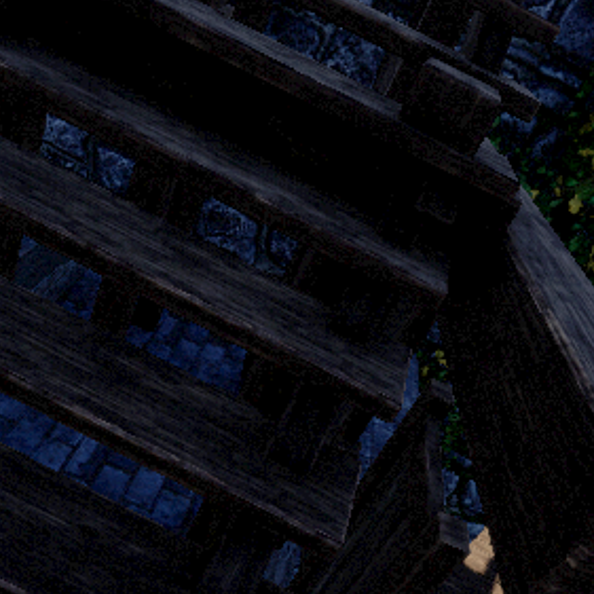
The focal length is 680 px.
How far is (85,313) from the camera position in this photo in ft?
24.8

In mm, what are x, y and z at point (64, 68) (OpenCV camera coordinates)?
(-676, -634, 2086)

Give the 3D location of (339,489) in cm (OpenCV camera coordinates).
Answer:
(10, 47, 158)

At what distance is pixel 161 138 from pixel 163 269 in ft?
1.39

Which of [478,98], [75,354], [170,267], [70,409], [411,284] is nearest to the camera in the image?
[70,409]

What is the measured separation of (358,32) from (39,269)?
5.09 metres

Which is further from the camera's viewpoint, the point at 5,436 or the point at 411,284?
the point at 5,436

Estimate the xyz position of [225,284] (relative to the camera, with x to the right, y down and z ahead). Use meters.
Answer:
(-0.19, -0.02, 1.77)

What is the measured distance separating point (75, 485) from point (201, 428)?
0.32 meters

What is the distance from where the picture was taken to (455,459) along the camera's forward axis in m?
8.27

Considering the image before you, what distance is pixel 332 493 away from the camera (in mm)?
1558

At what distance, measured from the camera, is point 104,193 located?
193 centimetres

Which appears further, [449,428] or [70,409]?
[449,428]

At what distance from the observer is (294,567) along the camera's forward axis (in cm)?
426

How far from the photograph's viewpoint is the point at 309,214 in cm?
193

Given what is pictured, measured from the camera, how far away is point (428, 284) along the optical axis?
1869 millimetres

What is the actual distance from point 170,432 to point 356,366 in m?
0.49

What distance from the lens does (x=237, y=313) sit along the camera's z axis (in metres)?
1.67

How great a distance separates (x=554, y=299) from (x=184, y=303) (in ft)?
3.09

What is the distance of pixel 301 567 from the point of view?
397cm

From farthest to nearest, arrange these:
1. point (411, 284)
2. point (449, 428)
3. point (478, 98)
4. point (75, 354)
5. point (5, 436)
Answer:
point (449, 428), point (5, 436), point (478, 98), point (411, 284), point (75, 354)

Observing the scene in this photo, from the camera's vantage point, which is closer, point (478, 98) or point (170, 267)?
point (170, 267)

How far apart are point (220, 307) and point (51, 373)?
427mm
